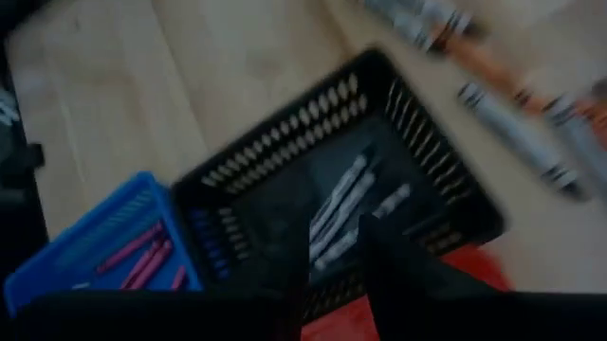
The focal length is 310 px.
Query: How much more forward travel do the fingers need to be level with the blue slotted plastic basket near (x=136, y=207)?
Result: 4.0 in
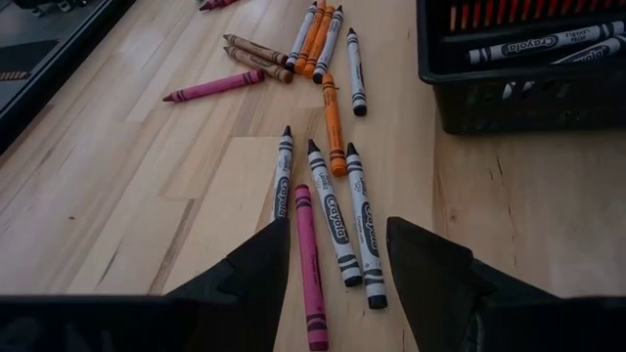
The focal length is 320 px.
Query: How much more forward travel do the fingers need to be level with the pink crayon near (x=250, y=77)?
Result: 6.5 in
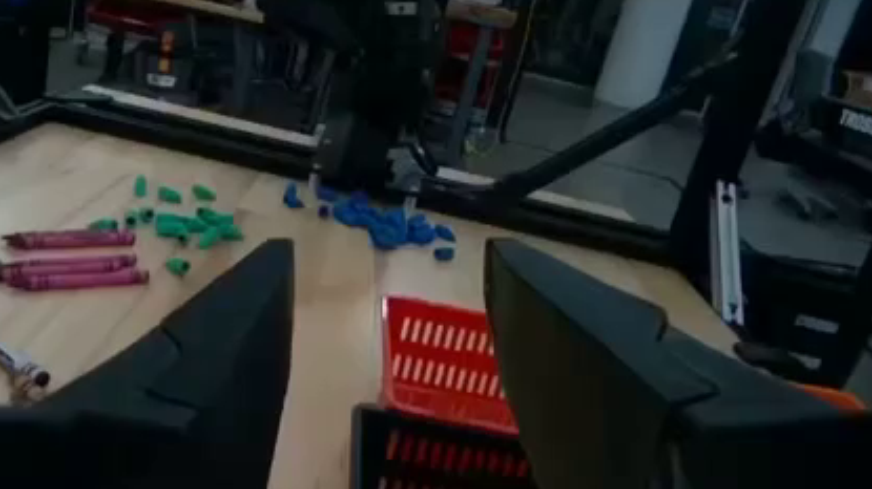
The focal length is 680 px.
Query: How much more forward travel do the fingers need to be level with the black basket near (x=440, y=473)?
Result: 6.1 in
